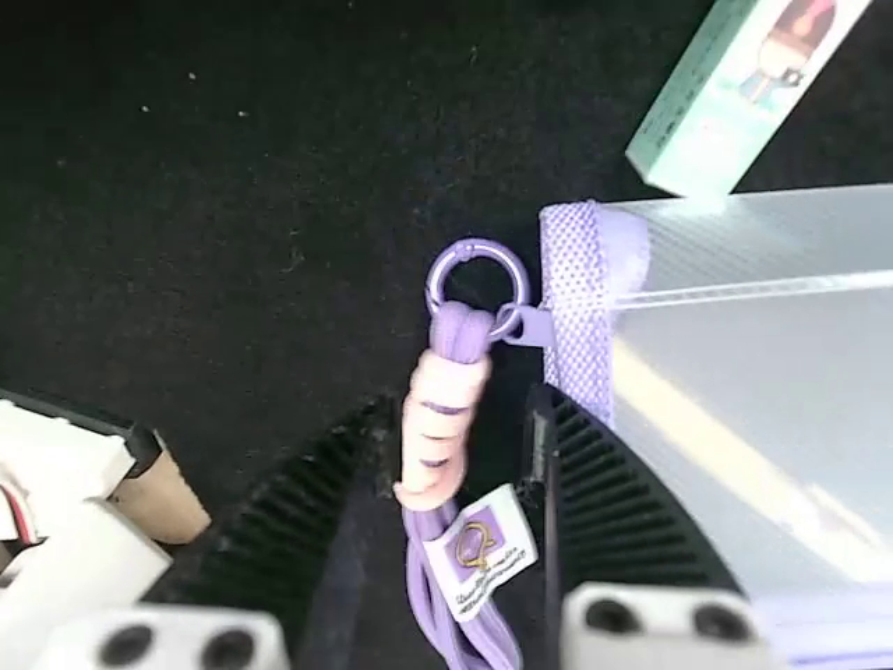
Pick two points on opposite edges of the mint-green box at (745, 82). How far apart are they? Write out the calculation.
Real span ≈ 2.3 cm
Edge pixels: (691, 42), (789, 114)
Apparent span = √((789 − 691)² + (114 − 42)²) = 122 px
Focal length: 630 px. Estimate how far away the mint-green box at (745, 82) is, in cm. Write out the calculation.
Distance = focal length × real span / apparent span = 630 × 2.3 / 122 = 11.9 cm
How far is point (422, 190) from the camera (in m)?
0.141
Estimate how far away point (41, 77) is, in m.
0.136
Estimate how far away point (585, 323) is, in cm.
13.3
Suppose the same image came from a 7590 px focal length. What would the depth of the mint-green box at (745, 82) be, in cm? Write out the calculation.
Distance = focal length × real span / apparent span = 7590 × 2.3 / 122 = 143.1 cm
